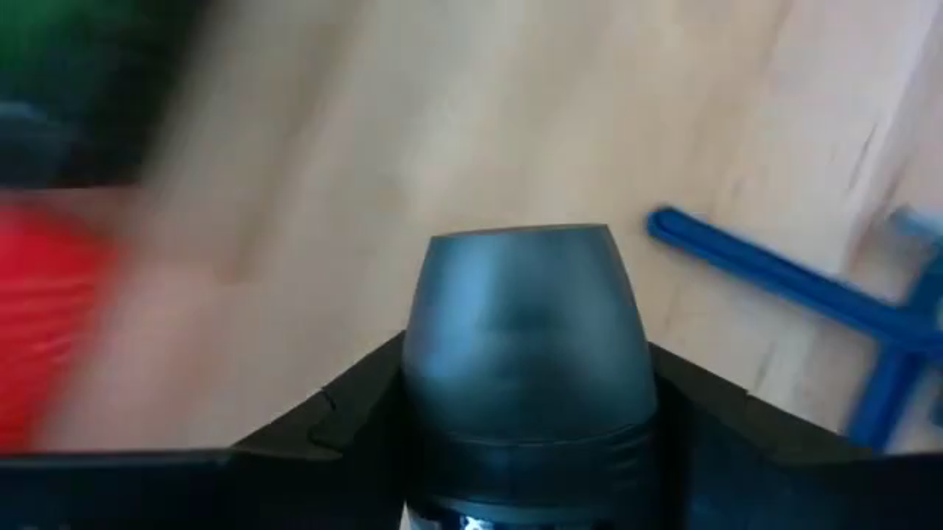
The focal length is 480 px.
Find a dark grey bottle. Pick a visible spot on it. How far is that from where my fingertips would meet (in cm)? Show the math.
Where the fingertips would meet: at (519, 352), depth: about 11.0 cm
Dark grey bottle: at (526, 331), depth: about 7.2 cm
Ahead = object depth - fingertip depth = 7.2 - 11.0 = -3.8 cm
Right of the fingertips: about -0.2 cm
Down from the fingertips: about -1.0 cm
Total distance = sqrt(ahead^2 + right^2 + down^2) = sqrt((-3.8)^2 + (-0.2)^2 + (-1.0)^2) = 3.9 cm
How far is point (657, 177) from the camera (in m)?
0.156
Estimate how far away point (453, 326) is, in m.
0.076
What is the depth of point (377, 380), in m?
0.079
